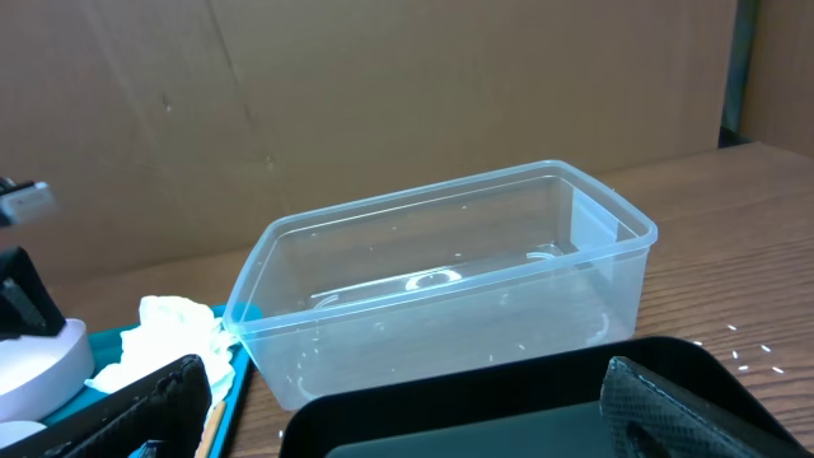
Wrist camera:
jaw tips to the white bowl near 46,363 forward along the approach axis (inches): 8
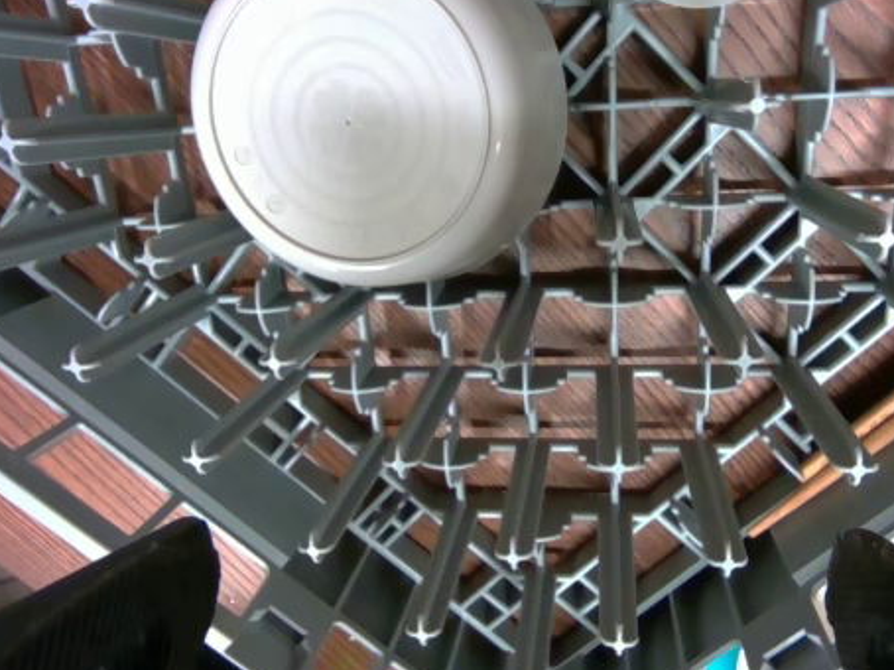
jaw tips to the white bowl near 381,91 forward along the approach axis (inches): 4
